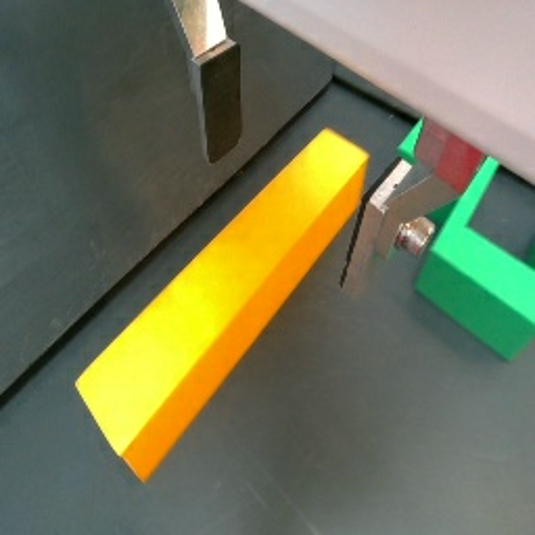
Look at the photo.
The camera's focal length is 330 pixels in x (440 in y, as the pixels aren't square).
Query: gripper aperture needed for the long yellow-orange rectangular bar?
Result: 2.0 inches
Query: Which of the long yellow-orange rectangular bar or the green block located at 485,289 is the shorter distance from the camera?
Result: the long yellow-orange rectangular bar
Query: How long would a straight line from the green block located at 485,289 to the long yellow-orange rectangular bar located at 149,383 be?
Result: 7.1 inches
